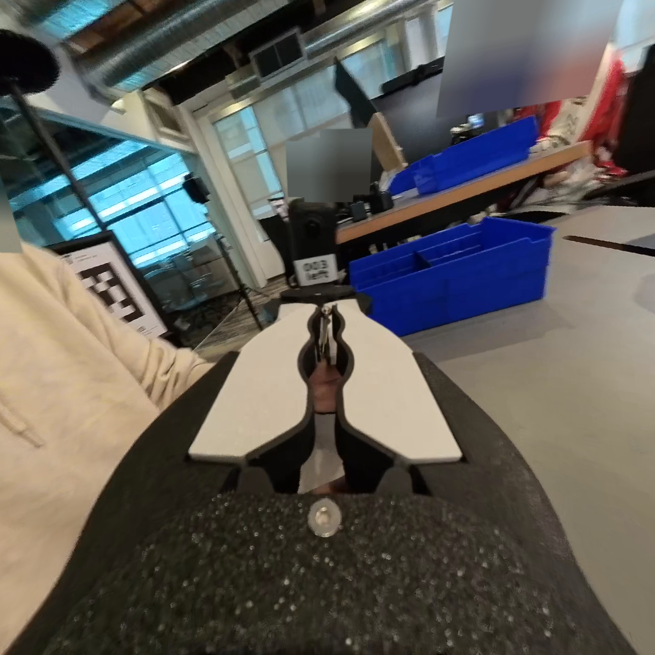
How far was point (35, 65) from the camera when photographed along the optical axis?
46.14 inches

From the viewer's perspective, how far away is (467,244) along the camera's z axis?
56.3 cm

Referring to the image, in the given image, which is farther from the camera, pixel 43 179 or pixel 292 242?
pixel 43 179

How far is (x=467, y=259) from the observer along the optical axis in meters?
0.38

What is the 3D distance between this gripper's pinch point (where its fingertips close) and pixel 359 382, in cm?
6.7

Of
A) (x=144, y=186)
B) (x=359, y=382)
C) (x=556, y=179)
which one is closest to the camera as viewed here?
(x=359, y=382)

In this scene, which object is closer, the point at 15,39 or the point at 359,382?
the point at 359,382

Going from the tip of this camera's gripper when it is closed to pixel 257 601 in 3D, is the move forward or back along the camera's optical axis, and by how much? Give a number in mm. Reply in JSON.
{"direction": "back", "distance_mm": 103}

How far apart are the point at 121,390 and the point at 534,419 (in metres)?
0.46

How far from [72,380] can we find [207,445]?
1.185 feet

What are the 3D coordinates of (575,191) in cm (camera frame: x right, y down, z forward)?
(91.4, -50.3, 101.3)

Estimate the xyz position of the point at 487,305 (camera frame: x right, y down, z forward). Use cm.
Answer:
(24.1, -3.4, 41.4)

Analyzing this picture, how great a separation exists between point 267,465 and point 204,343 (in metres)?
3.66

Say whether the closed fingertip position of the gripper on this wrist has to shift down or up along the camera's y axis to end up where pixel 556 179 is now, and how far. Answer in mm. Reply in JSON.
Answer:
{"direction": "up", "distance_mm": 401}

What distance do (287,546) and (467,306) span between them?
435 mm

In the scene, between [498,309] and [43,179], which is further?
[43,179]

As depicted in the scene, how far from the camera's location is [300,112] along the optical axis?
4.29 m

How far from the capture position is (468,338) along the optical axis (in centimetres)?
38.5

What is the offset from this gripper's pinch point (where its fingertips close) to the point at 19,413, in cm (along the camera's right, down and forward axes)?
(-29.4, 9.2, 12.0)

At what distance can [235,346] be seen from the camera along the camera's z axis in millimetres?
2924

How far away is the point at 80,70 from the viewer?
8.507 ft

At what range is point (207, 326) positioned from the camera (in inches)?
155.04

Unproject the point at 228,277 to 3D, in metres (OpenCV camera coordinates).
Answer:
(-1.640, -0.819, 4.532)

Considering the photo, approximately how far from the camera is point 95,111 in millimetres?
2727

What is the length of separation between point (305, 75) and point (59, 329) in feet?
17.27

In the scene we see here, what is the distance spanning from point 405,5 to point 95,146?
415.9 centimetres

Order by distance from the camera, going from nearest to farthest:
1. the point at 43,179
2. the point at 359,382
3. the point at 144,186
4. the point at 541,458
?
the point at 359,382 < the point at 541,458 < the point at 43,179 < the point at 144,186
